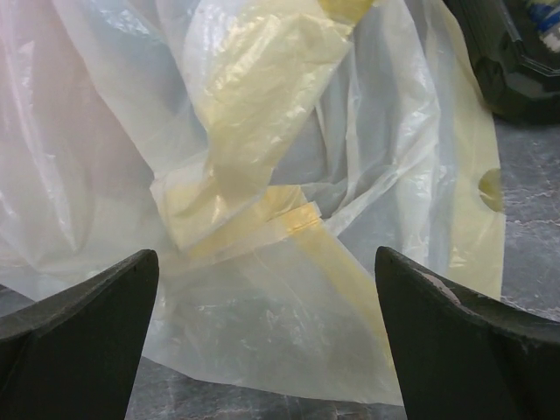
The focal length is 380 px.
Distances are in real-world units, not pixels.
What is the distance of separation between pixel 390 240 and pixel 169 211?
0.414 feet

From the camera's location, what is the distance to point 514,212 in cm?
21.8

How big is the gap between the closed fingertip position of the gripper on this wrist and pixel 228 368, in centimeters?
5.5

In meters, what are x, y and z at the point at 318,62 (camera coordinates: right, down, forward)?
(0.010, -0.038, 0.096)

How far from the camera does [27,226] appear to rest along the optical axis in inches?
5.39

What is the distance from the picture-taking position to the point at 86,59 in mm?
134

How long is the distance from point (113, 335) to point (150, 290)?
0.034 m

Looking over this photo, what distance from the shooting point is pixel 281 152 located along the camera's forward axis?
10.5cm

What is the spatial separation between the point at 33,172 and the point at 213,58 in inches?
3.47

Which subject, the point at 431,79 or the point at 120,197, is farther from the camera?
the point at 431,79

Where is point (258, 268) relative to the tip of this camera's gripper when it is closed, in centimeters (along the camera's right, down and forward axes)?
(-0.5, 0.9, 3.4)

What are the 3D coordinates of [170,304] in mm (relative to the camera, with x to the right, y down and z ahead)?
(-48, 42, 164)

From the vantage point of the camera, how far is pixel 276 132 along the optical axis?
0.332 ft

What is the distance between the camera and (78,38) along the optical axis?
5.13 inches

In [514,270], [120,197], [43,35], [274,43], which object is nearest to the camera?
[274,43]

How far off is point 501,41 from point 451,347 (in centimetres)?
20.3

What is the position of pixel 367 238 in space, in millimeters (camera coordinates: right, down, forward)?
(49, 16, 211)

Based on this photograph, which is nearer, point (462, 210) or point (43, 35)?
point (43, 35)

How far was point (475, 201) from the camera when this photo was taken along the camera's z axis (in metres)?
0.213

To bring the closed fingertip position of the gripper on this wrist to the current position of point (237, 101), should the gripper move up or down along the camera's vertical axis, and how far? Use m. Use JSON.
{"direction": "up", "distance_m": 0.047}

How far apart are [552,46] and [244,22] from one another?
0.192 meters

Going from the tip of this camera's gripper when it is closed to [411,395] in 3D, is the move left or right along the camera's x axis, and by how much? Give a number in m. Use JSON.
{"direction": "right", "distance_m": 0.046}

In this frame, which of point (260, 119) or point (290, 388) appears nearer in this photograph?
point (260, 119)

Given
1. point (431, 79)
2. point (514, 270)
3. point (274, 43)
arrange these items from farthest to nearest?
1. point (431, 79)
2. point (514, 270)
3. point (274, 43)

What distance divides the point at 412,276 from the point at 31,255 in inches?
5.31

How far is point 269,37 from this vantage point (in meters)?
0.095

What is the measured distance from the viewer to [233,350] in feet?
0.536
